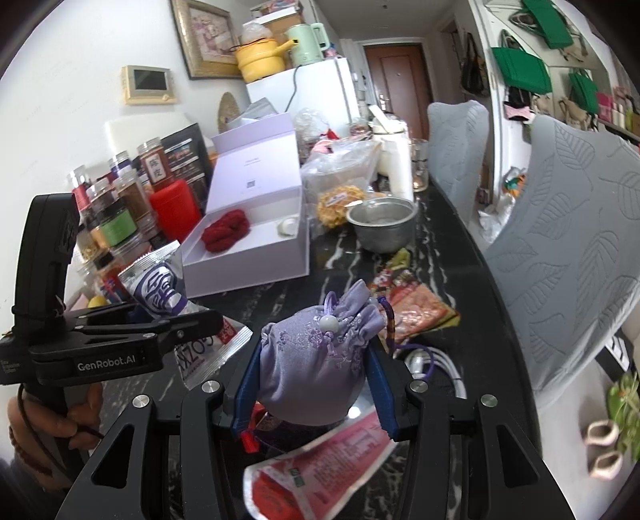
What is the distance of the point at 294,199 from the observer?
0.488 m

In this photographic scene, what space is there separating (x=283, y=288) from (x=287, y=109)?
103.9 centimetres

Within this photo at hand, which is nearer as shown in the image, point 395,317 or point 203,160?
point 395,317

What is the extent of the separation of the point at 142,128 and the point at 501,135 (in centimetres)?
213.6

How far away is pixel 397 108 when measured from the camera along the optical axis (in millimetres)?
3018

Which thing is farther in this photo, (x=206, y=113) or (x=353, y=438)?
(x=206, y=113)

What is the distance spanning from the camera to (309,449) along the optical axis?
0.481 ft

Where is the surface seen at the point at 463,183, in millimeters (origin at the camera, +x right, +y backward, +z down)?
(408, -554, -247)

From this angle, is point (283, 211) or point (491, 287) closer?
point (491, 287)

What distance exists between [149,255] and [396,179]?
39.9cm

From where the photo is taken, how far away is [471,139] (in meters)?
0.466

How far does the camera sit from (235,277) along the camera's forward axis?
33.4 centimetres

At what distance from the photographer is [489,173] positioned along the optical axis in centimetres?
163.4

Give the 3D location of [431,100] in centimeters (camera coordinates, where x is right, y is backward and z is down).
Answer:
(176.6, -273.3, -260.3)

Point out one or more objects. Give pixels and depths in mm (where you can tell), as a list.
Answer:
- lilac drawstring pouch (315, 360): 97 mm
- white cable (439, 368)

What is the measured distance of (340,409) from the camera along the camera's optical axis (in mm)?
102

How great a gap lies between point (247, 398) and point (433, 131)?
3.288 ft

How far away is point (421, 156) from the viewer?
1.431 ft
